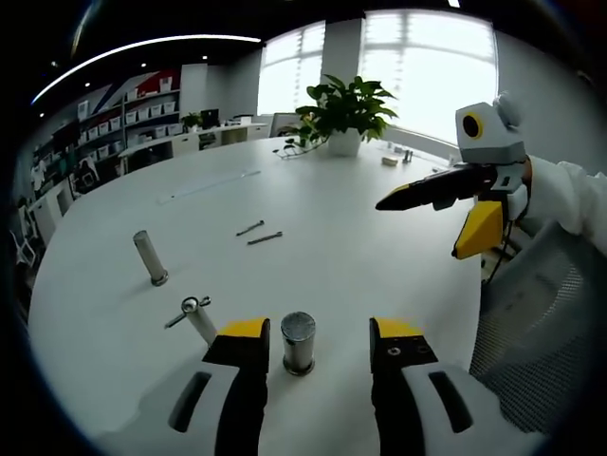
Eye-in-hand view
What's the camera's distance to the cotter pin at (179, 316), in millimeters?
100 mm.
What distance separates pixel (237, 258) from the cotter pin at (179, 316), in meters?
0.138 m.
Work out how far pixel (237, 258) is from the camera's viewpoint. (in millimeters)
236 mm.
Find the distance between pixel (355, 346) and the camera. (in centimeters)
15.4 cm.
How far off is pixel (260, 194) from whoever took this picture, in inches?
15.9 in.
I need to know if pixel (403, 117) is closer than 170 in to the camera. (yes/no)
Yes.
